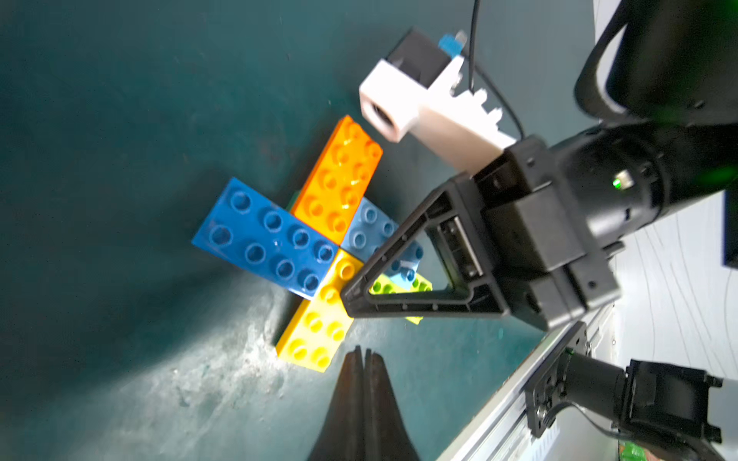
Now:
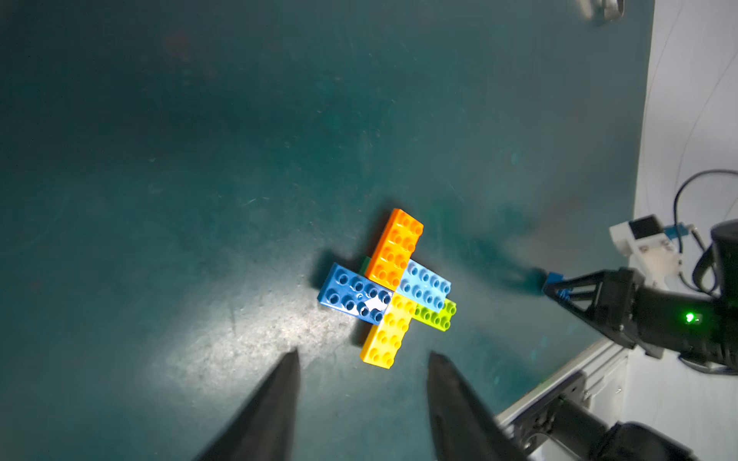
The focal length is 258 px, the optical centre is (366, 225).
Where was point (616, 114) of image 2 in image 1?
[574, 33]
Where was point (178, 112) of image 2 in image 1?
out of view
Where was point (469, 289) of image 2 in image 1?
hidden
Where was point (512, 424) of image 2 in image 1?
[523, 391]
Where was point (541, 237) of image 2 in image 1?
hidden
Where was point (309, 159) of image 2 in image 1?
out of view
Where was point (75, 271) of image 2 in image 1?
out of view
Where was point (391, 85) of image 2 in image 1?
out of view
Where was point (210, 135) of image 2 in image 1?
out of view
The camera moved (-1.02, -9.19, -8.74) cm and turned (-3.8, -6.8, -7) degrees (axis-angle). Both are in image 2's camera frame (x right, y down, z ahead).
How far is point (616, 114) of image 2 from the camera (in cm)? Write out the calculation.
In image 1: (574, 33)
Lens distortion: small, but non-square pixels can throw off triangulation
Depth by eye ≈ 43.9 cm
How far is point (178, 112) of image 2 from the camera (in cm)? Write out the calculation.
In image 1: out of view, so can't triangulate
Depth by eye ≈ 16.2 cm
